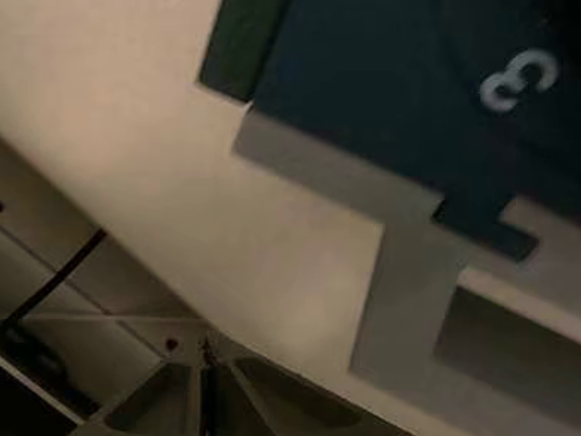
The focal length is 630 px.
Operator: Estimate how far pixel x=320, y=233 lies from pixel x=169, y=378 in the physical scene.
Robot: Straight line: 5.4 inches.
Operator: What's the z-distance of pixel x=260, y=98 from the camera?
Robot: Approximately 4.5 inches.
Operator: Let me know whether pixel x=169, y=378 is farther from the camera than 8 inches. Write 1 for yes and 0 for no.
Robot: 0
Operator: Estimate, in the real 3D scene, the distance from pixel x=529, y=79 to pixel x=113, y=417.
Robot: I get 3.1 inches.
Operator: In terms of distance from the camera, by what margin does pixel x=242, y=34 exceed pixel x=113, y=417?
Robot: My estimate is 0.9 inches.
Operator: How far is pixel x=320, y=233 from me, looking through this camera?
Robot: 9.4 inches from the camera.
